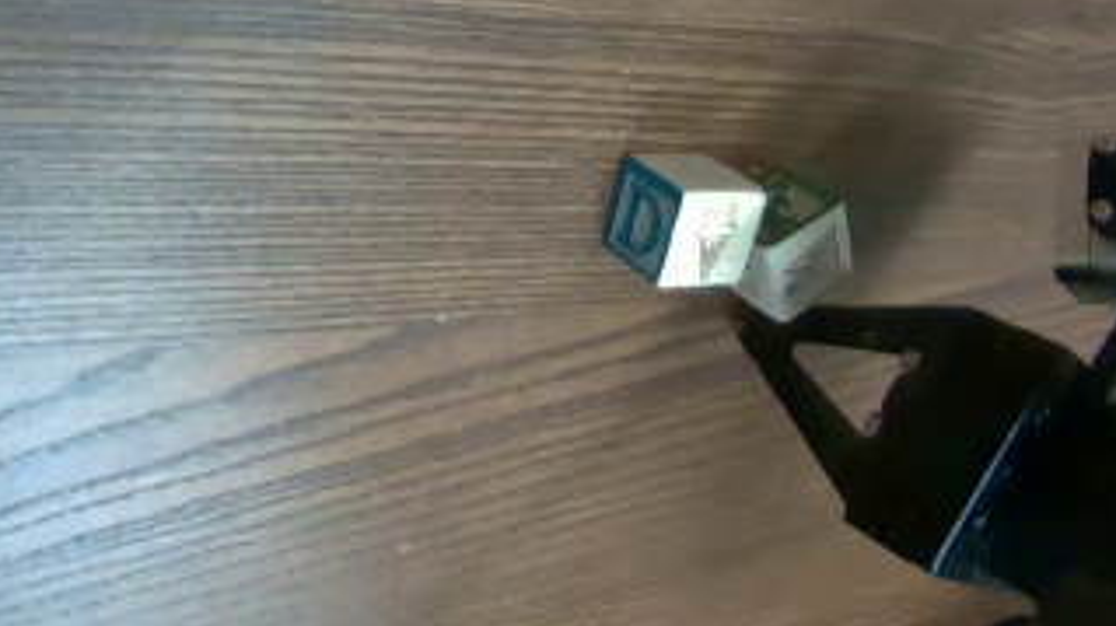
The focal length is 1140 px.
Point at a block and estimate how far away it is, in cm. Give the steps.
Pixel: (690, 204)
Endpoints: (610, 200), (751, 240)
Size in pixels = sqrt((751 - 610)**2 + (240 - 200)**2) = 147 px
True size ~ 4.1 cm
Distance from the camera = focal length * true size / size in pixels = 1140 * 4.1 / 147 = 31.8 cm
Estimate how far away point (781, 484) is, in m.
0.431
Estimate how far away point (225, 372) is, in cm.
30.4
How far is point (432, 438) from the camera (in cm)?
34.6
